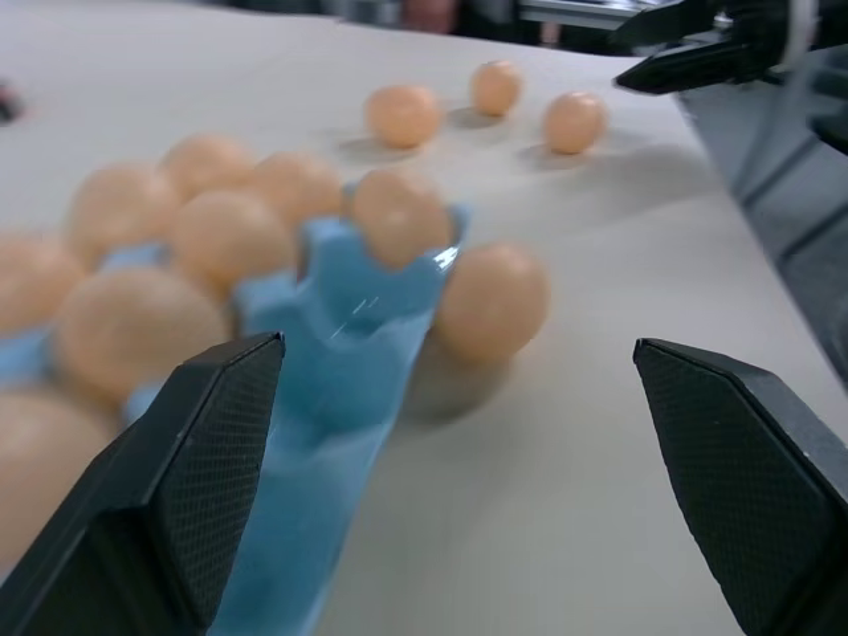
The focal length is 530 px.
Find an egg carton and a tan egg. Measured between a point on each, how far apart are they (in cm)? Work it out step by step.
Egg carton: pixel (354, 321), depth ≈ 17.0 cm
Tan egg: pixel (496, 298), depth ≈ 16.6 cm
Gap across the image ≈ 4.6 cm
Depth gap = 17.0 − 16.6 = 0.4 cm
Distance = √(gap across the image² + depth gap²) = √(4.6² + 0.4²) = 4.6 cm
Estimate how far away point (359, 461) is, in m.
0.121
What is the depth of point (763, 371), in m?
0.076
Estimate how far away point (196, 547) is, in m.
0.065
